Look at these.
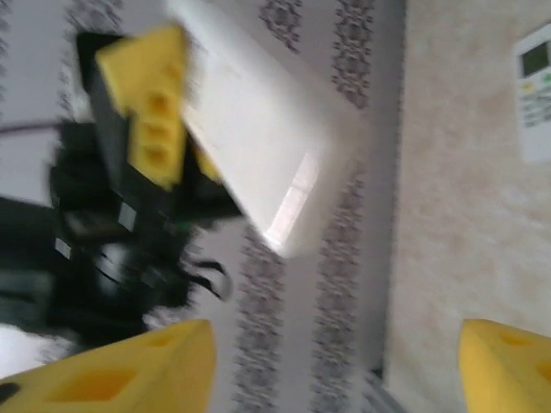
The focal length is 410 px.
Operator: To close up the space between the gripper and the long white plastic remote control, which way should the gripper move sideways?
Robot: Right.
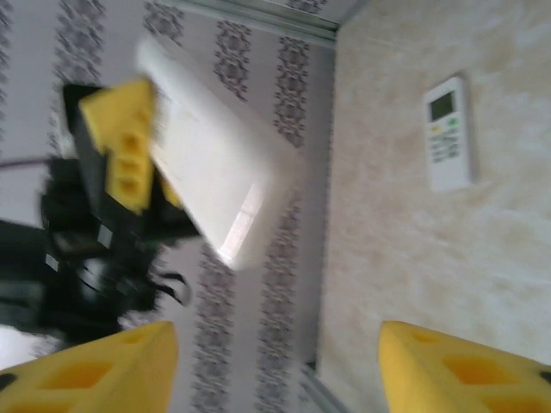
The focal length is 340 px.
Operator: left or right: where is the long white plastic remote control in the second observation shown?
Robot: Right.
